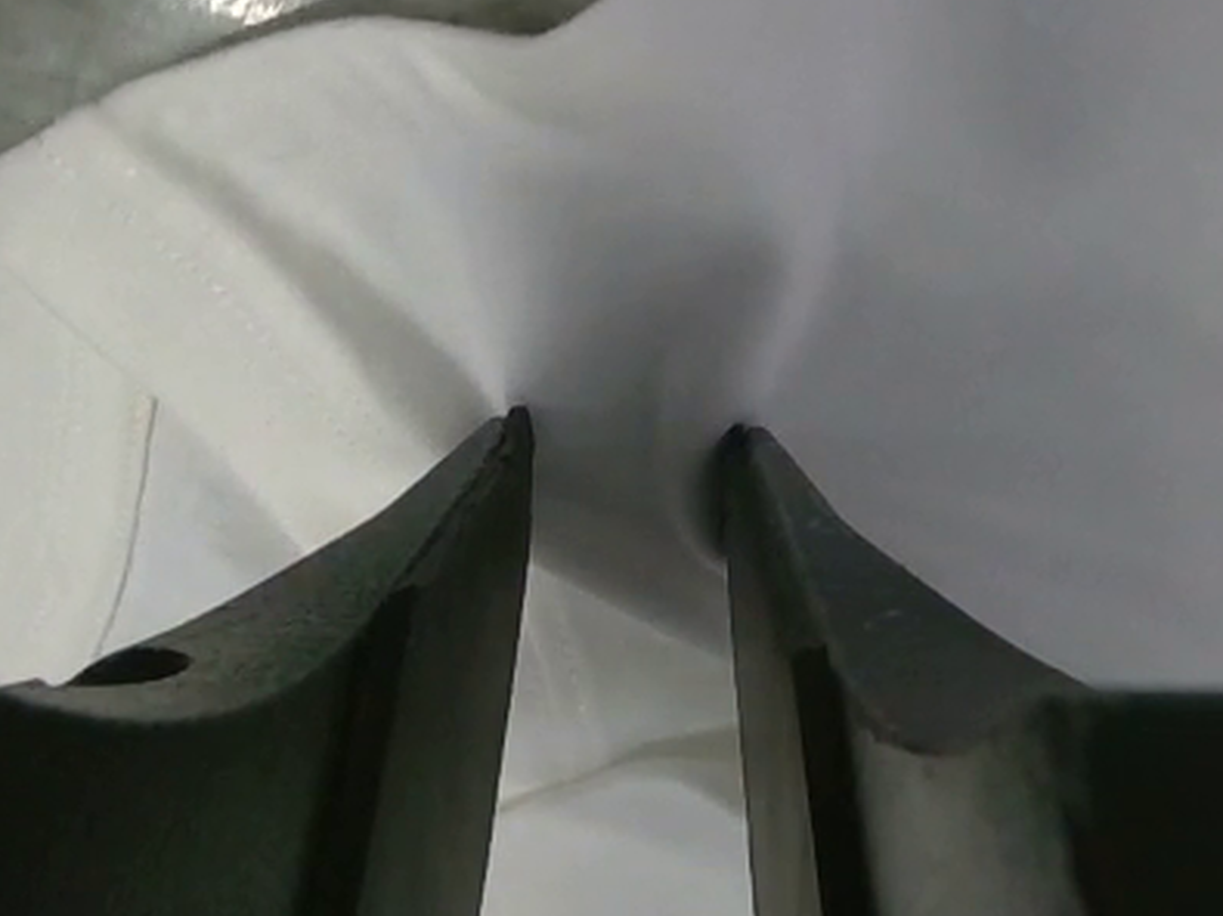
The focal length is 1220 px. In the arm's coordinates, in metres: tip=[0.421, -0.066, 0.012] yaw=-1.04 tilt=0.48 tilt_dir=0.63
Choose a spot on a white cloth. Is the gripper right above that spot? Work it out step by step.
White cloth: at (1175, 112)
Spot straight below the gripper: (629, 428)
Offset right in the picture ≈ 0.061 m
Offset up in the picture ≈ 0.042 m
Picture right, in the arm's axes = (cos(yaw), sin(yaw)) = (cos(-1.04), sin(-1.04)) = (0.506, -0.862)
Picture up, in the arm's axes = (-sin(yaw), cos(yaw)) = (0.862, 0.506)
Move = offset right × picture right + offset up × picture up = 0.061 × (0.506, -0.862) + 0.042 × (0.862, 0.506) = (0.067, -0.031) m
Target = tip + move = (0.421, -0.066) + (0.067, -0.031) = (0.488, -0.097) m
Length of the move = √(0.067² + (-0.031)²) = 0.074 m
Lined up (within 0.02 m)? 0.074 ≥ 0.02, so no
